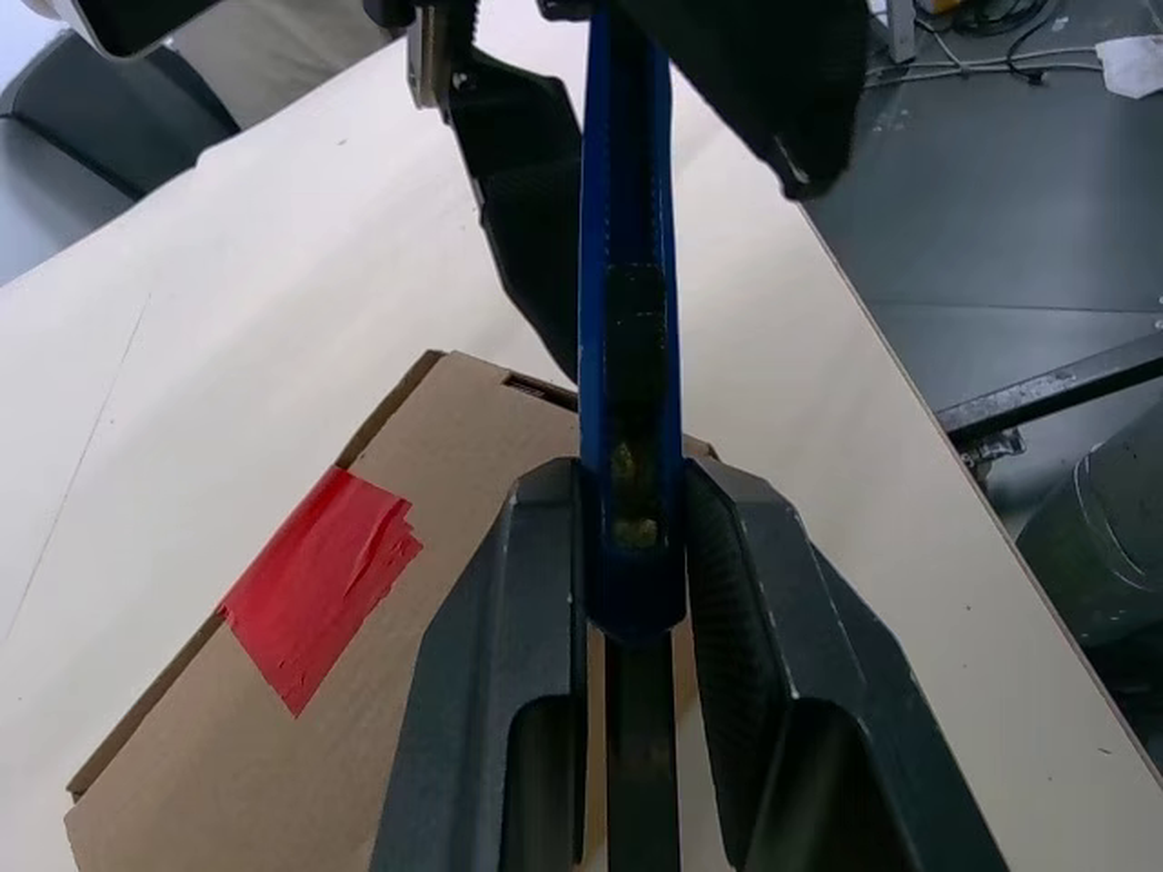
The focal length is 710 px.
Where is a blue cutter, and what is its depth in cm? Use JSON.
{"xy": [622, 273], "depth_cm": 10.5}
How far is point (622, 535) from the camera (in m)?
0.09
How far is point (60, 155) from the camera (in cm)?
93.6
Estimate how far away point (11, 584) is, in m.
0.41
